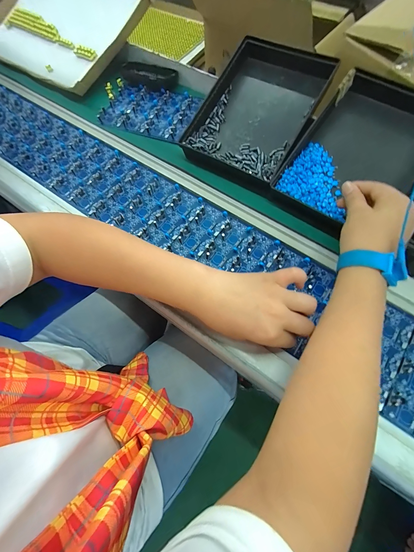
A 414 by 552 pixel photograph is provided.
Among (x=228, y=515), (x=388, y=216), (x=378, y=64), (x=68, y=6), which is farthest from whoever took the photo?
(x=68, y=6)

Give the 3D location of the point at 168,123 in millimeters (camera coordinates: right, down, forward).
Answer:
(-73, -290, 453)

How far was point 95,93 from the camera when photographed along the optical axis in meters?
0.480

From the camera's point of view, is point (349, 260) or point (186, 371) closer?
point (349, 260)

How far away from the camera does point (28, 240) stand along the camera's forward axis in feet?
0.833

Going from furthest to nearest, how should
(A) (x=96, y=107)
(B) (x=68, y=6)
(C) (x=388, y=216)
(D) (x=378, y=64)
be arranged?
(B) (x=68, y=6) > (A) (x=96, y=107) > (D) (x=378, y=64) > (C) (x=388, y=216)

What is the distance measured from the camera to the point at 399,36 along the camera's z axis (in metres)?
0.358

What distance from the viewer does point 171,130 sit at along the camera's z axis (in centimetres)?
44.0

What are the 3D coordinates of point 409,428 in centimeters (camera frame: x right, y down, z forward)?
(22.8, 17.2, 26.9)

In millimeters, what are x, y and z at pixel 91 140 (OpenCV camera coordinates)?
(-219, -256, 453)

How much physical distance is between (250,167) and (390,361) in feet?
1.100

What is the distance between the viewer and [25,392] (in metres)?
0.205

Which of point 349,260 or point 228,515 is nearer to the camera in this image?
point 228,515

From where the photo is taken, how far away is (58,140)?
0.456 m

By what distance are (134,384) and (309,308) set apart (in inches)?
9.39

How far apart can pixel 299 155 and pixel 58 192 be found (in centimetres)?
40.3

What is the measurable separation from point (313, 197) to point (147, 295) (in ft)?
0.919

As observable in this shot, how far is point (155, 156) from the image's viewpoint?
430 millimetres

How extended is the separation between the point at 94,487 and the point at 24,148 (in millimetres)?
549

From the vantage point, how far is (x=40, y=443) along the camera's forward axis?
0.202 m

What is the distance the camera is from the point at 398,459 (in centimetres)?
25.1

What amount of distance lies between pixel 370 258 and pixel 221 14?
581mm

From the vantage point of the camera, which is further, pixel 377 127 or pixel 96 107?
pixel 96 107
